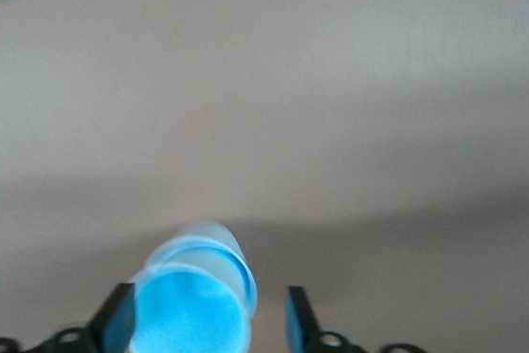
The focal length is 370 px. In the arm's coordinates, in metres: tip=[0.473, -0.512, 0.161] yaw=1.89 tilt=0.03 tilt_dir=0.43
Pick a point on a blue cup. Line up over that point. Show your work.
Blue cup: at (194, 313)
Spot straight below the gripper: (215, 268)
Error right in the picture ≈ -0.011 m
Error up in the picture ≈ -0.022 m
Picture right, in the arm's axes = (cos(yaw), sin(yaw)) = (cos(1.89), sin(1.89)) = (-0.314, 0.949)
Picture up, in the arm's axes = (-sin(yaw), cos(yaw)) = (-0.949, -0.314)
Move = error right × picture right + error up × picture up = -0.011 × (-0.314, 0.949) + (-0.022) × (-0.949, -0.314) = (0.024, -0.004) m
New position = tip + move = (0.473, -0.512) + (0.024, -0.004) = (0.497, -0.516) m
Distance to move = √(0.024² + (-0.004)²) = 0.024 m
Lined up before the move (within 0.02 m)? 0.024 ≥ 0.02, so no
